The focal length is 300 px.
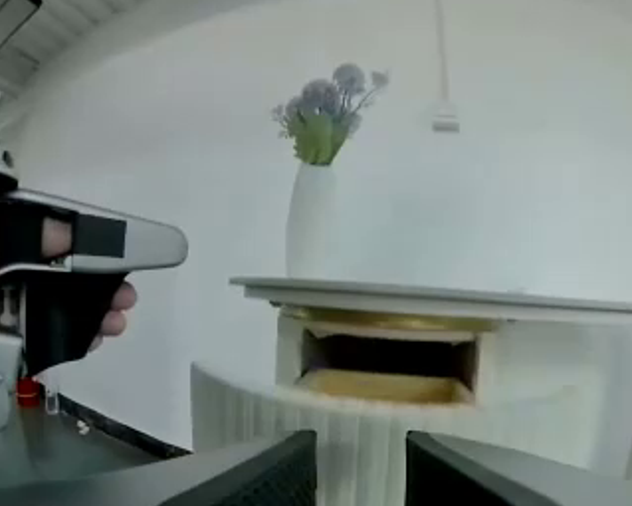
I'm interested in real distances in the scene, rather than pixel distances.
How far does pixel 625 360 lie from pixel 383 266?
2.744 feet

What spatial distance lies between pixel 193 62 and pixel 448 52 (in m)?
1.151

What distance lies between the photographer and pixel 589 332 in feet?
2.137

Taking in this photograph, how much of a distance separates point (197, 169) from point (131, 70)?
0.982m

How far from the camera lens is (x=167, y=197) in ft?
3.940

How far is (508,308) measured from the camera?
0.881ft

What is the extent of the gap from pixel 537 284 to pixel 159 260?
927 mm

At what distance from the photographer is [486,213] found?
2.666 ft

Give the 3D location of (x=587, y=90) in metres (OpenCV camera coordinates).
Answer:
(0.948, -0.625, 0.767)

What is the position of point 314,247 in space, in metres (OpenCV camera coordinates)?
(-0.003, -0.008, 0.415)

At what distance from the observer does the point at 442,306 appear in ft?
0.904

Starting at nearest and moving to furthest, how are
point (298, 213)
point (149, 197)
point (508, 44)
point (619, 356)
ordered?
point (298, 213) → point (619, 356) → point (508, 44) → point (149, 197)

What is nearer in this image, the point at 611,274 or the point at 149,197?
the point at 611,274

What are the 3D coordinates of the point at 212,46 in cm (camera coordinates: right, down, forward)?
(-51.4, -99.3, 130.8)

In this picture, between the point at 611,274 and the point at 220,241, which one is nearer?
the point at 611,274

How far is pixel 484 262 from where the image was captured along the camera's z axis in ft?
2.590

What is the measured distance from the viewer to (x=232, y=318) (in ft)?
3.324

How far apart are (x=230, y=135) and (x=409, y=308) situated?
43.20 inches

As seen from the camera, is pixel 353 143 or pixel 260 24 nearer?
pixel 353 143

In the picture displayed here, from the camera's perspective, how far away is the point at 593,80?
0.764 meters

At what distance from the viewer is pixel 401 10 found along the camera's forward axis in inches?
41.03

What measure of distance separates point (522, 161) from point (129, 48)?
2185 mm

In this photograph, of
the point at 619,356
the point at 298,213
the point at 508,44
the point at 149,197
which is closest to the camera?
the point at 298,213
